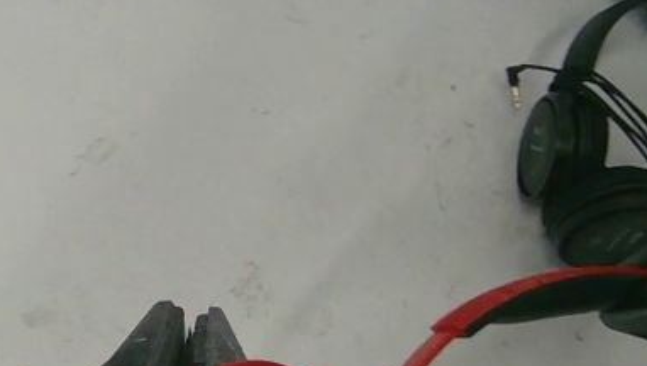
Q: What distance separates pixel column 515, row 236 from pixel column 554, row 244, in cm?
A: 3.2 cm
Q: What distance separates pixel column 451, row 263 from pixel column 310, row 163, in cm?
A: 11.3 cm
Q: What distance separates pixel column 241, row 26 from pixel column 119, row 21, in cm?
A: 9.0 cm
